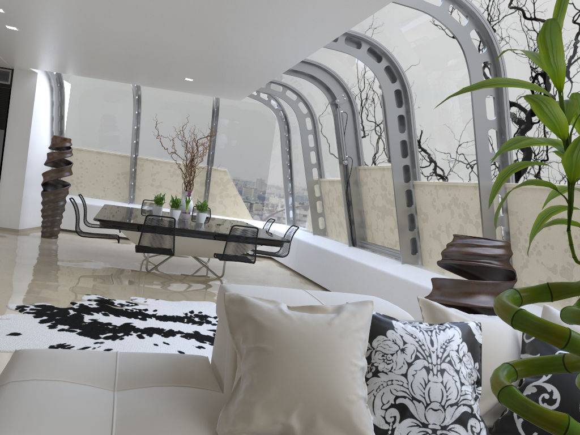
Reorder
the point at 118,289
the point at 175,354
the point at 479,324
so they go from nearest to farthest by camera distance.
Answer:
the point at 479,324, the point at 175,354, the point at 118,289

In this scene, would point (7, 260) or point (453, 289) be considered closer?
point (453, 289)

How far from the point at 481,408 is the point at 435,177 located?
153 inches

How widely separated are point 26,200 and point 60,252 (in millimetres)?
2233

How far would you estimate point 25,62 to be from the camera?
324 inches

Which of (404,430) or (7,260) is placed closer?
(404,430)

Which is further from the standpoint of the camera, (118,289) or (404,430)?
(118,289)

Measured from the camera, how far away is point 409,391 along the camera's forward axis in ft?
6.10

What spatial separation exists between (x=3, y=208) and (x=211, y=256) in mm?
4589

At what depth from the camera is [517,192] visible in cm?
441

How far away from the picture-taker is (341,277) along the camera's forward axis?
7.08m

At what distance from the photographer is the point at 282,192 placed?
10.8m

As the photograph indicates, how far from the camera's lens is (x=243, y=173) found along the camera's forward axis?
10603 mm

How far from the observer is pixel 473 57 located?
4380 millimetres

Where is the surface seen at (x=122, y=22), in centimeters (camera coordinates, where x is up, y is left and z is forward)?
(205, 176, 528)

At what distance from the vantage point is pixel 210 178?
1054 centimetres

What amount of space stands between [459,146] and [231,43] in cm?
267

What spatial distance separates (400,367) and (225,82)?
6.35 metres

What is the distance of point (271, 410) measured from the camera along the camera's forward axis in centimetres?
171

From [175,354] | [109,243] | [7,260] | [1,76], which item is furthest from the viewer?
[1,76]

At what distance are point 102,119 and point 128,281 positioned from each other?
5.07 meters

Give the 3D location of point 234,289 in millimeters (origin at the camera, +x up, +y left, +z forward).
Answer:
(-350, 272, 2450)

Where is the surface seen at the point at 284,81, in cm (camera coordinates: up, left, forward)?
(228, 9, 841)
